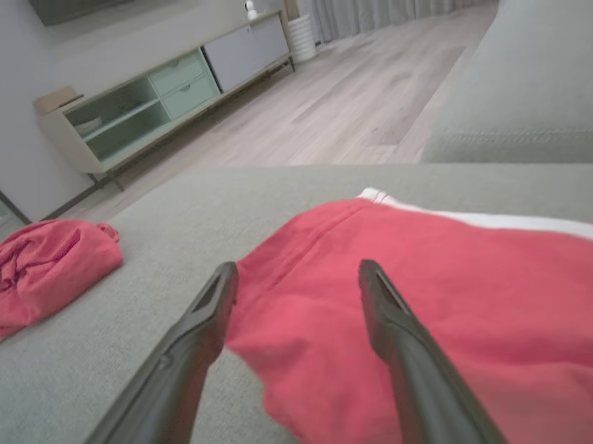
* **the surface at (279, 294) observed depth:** 133 millimetres
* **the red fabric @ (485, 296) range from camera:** 117 millimetres
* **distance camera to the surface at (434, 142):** 449 millimetres
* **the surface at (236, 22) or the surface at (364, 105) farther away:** the surface at (236, 22)
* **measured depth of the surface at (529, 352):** 101 millimetres
